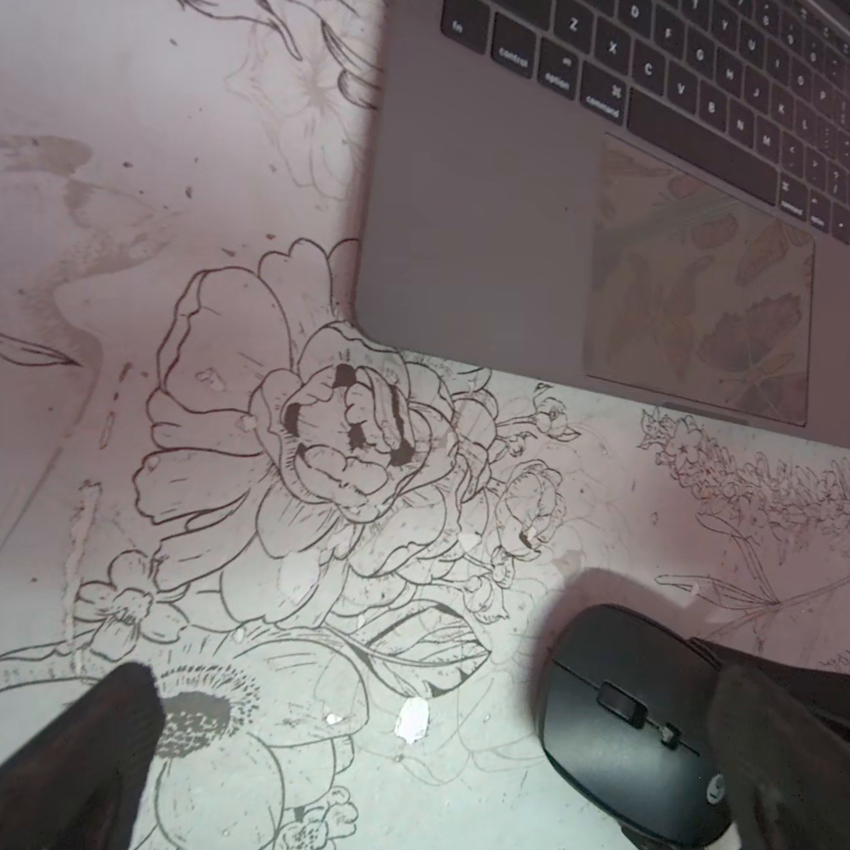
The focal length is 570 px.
If the image were rotated 180 degrees, which side would the mouse be on, right or left?
[A] right
[B] left
B
If y coordinates were measured upward from the bottom edge of the photo, which of the trackpad or the mouse would have the larger y?
[A] the mouse
[B] the trackpad
B
